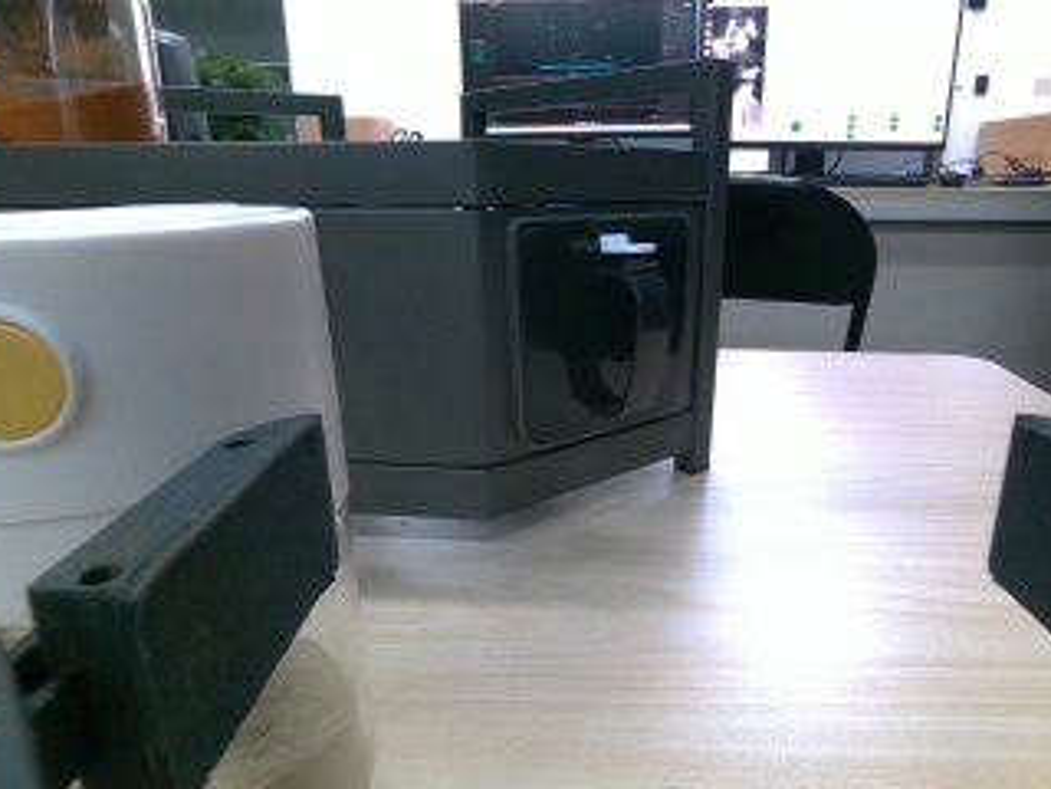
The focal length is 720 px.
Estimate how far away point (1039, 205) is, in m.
1.523
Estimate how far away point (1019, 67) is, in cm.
292.1
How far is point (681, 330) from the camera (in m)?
0.342
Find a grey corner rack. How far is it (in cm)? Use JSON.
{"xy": [527, 336], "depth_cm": 28.1}
